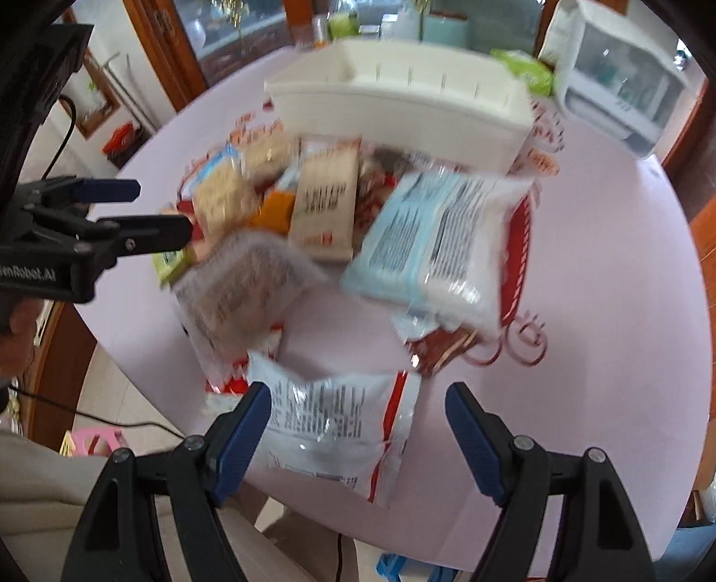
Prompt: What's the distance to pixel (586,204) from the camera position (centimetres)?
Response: It's about 26.4 centimetres away.

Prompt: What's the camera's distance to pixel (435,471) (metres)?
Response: About 0.166 metres from the camera.

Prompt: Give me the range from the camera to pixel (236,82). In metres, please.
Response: Close to 0.506 metres.

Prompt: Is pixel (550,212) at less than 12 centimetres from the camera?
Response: no

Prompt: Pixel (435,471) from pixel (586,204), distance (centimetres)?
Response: I get 36.1 centimetres.

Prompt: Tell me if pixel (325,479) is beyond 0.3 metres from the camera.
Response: no

